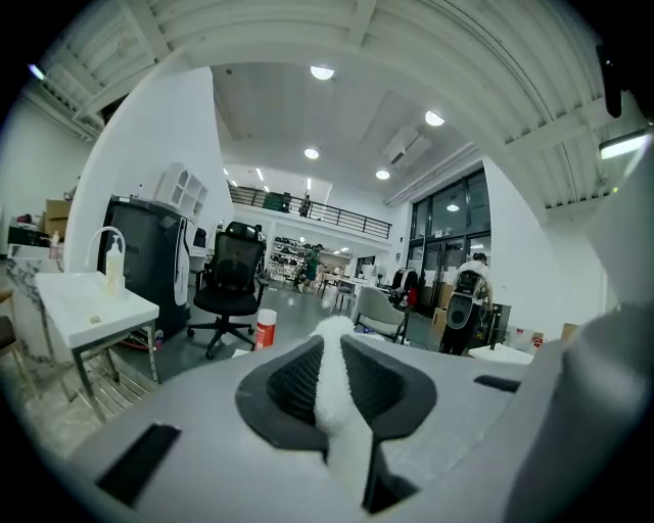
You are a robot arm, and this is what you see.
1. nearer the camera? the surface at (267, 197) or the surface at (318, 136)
The surface at (318, 136).
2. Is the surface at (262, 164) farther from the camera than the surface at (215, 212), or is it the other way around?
The surface at (262, 164).
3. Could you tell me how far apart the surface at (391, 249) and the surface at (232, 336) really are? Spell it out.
Six hundred sixty-five centimetres.
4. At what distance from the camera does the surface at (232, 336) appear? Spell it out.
One hundred twenty-six centimetres.
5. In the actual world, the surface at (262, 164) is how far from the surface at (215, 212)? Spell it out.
Three hundred eighty-four centimetres.
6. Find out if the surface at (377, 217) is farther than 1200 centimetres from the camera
No.
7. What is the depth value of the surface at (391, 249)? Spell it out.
Six hundred sixty-two centimetres.
